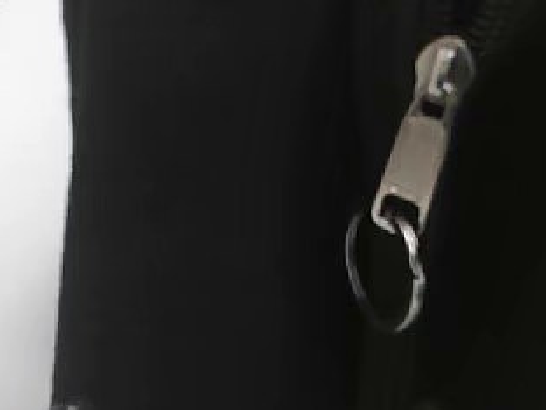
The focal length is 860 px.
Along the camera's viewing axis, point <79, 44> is 0.142 metres out.
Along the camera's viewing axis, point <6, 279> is 0.330 metres out.
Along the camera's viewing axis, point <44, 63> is 0.450 metres out.
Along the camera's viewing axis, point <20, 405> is 0.286 metres out.
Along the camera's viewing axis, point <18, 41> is 0.463 metres out.
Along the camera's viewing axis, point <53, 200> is 0.368 metres out.
